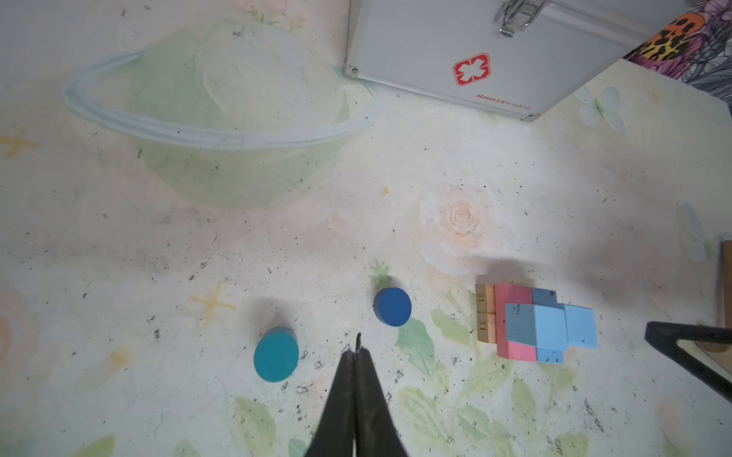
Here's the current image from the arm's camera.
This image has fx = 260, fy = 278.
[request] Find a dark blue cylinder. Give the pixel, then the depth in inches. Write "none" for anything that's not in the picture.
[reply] (391, 307), 8.6 inches
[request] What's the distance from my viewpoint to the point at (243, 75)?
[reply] The camera is 10.0 inches from the point at (243, 75).
